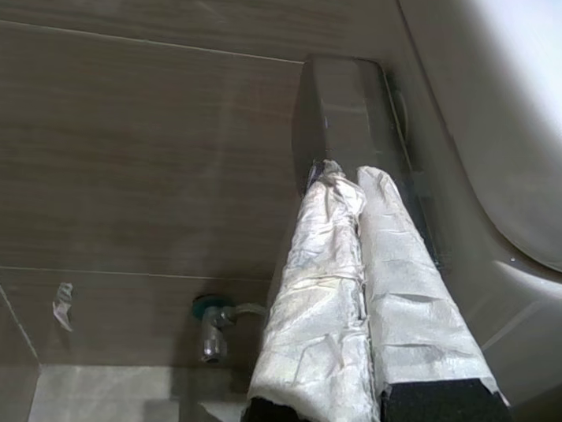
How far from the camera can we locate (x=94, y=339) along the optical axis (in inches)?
28.51

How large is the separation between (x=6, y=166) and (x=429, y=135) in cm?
39.1

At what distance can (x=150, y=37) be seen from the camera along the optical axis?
358mm

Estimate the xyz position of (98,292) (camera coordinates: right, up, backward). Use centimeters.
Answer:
(-22.1, -9.8, -62.5)

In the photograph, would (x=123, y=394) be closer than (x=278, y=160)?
No

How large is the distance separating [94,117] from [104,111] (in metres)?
0.01

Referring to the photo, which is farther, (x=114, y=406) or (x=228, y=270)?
(x=114, y=406)

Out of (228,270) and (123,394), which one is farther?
(123,394)

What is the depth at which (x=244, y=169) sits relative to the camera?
48.5 centimetres

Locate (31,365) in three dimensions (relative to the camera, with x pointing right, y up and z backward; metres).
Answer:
(-0.368, -0.228, -0.761)

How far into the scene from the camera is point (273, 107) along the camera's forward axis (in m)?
0.43

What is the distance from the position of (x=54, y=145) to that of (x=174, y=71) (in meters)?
0.13

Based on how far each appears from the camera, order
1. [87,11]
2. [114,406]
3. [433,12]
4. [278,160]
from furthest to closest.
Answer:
1. [114,406]
2. [278,160]
3. [87,11]
4. [433,12]

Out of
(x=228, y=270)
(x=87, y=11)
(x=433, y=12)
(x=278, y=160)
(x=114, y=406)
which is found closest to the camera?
(x=433, y=12)

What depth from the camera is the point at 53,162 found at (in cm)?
44.2

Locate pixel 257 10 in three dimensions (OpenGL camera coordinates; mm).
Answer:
(-16, 138, -353)

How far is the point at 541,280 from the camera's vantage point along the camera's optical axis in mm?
132

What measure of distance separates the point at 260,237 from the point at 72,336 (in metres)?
0.33

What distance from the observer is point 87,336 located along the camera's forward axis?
2.352ft

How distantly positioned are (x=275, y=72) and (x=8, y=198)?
0.891 feet

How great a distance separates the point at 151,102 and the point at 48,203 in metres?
0.16

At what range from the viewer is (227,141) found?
45.1 cm

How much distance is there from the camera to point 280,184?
508 mm
